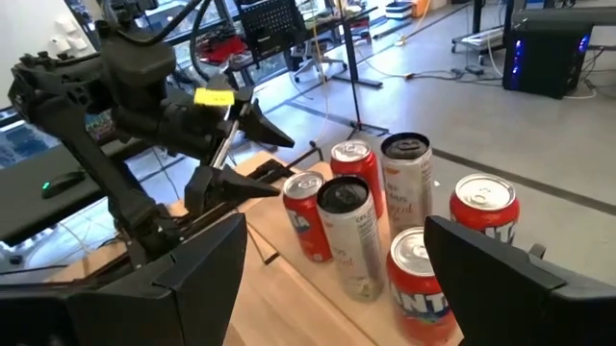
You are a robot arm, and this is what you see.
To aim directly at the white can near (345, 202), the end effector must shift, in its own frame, down.
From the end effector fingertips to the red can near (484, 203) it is 25.0 centimeters.
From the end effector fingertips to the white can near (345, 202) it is 19.7 centimeters.
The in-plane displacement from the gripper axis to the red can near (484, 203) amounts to 15.6 centimeters to the right and 7.9 centimeters down.
